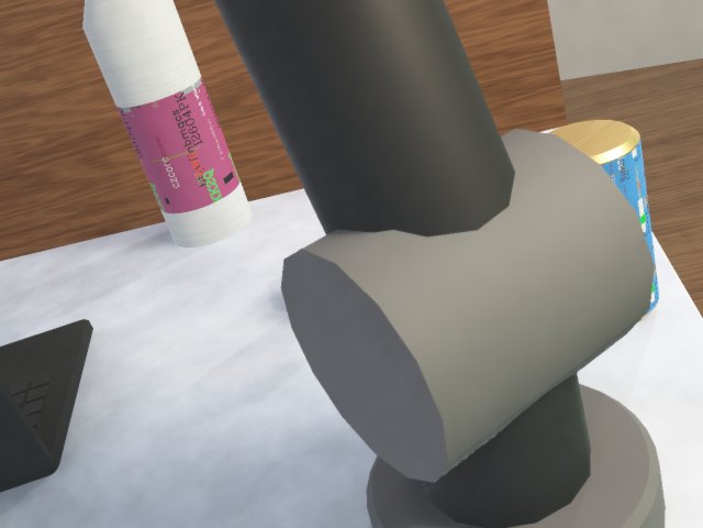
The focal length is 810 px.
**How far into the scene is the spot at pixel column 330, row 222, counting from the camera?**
The spot at pixel column 330, row 222 sits about 32.9 centimetres away.

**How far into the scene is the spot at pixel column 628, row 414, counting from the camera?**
The spot at pixel column 628, row 414 sits about 40.5 centimetres away.

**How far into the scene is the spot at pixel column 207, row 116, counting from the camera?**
The spot at pixel column 207, row 116 sits about 79.8 centimetres away.

